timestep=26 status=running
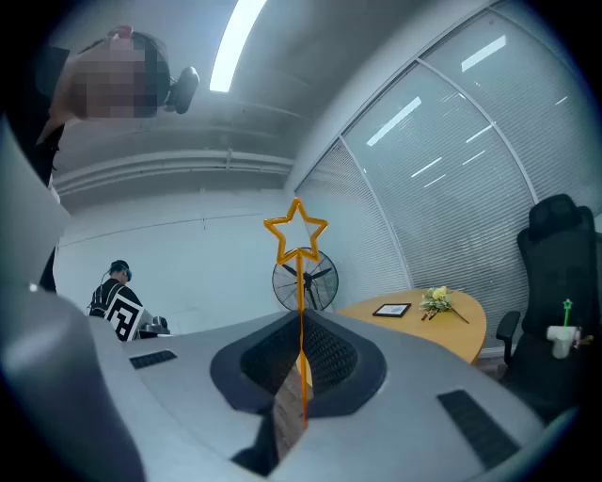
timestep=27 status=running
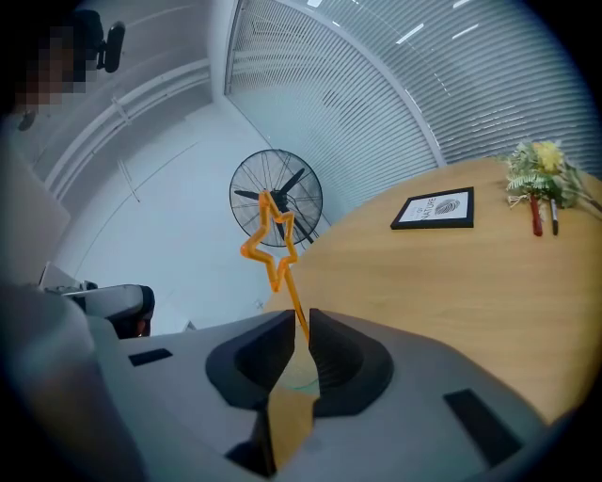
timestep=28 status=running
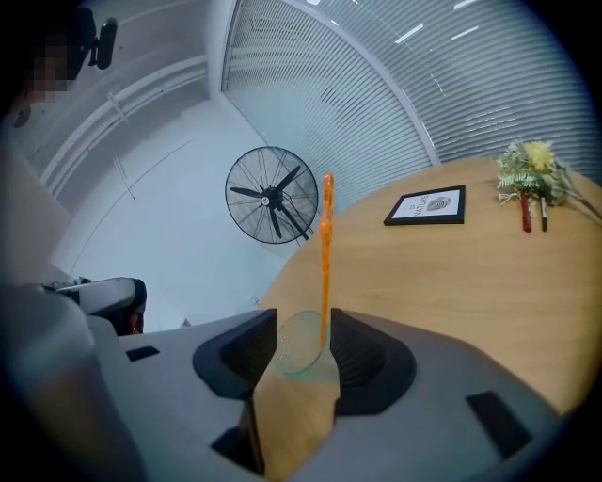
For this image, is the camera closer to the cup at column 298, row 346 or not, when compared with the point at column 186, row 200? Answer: yes
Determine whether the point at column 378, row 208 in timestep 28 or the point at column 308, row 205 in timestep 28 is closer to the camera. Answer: the point at column 378, row 208 in timestep 28
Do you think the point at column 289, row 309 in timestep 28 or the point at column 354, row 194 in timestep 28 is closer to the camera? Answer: the point at column 289, row 309 in timestep 28
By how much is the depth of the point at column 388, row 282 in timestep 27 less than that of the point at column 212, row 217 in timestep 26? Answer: 1.48 m
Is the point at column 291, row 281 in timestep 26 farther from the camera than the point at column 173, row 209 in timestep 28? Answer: yes
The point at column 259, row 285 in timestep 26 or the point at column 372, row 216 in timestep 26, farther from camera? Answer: the point at column 259, row 285 in timestep 26
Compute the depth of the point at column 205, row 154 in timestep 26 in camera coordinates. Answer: approx. 1.36 m
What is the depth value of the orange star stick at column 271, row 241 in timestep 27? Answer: approx. 1.20 m
